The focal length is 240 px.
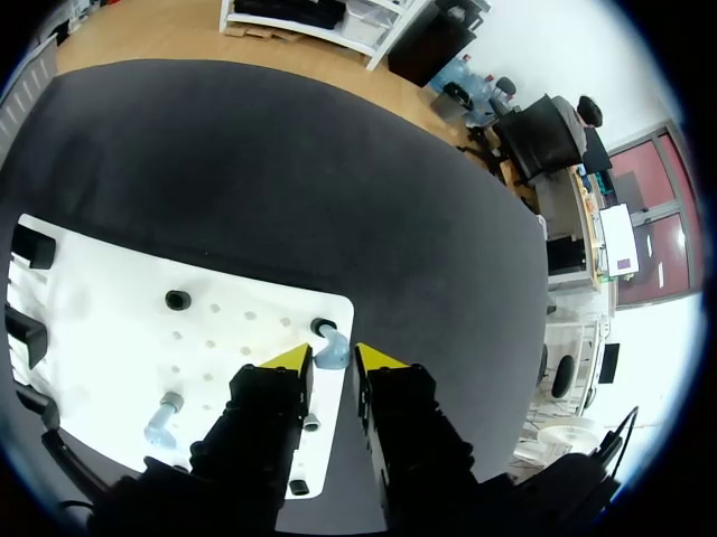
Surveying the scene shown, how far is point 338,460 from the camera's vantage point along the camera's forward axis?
0.414ft

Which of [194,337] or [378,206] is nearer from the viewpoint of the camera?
[194,337]

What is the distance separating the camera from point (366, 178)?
170mm

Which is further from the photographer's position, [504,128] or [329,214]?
[504,128]

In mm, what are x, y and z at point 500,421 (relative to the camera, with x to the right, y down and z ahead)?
(202, 206, 202)

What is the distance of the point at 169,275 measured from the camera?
10.6cm

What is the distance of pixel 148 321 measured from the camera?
0.096 metres

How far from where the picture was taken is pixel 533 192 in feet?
5.485

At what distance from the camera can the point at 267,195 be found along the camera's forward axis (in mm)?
140

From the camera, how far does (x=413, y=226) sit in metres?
0.180

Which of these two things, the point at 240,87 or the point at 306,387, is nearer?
the point at 306,387

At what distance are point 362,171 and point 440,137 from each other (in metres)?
1.561

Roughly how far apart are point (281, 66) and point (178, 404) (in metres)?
1.548

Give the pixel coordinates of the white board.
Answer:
[102,337]

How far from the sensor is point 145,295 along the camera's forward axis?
98 millimetres

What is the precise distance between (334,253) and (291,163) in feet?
0.223

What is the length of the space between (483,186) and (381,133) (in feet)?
0.471

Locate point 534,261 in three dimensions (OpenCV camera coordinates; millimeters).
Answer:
(290, 0, 273)
